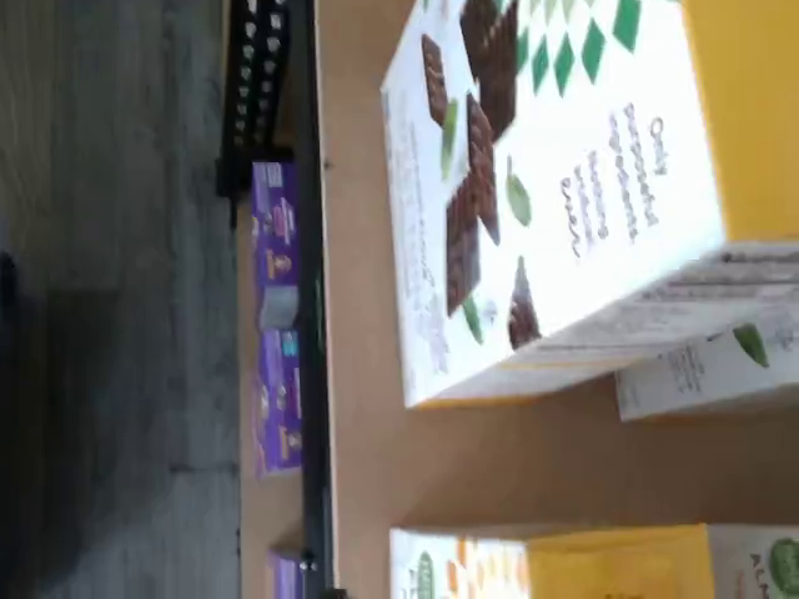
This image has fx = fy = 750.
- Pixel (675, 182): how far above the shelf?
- 186mm
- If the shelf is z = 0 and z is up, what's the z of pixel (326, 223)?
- 0mm
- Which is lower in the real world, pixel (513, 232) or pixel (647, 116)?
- pixel (513, 232)
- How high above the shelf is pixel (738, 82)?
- 197mm
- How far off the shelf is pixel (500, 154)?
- 122mm
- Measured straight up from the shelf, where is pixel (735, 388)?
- 72mm
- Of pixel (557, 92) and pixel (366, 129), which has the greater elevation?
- pixel (557, 92)
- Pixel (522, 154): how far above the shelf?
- 134mm
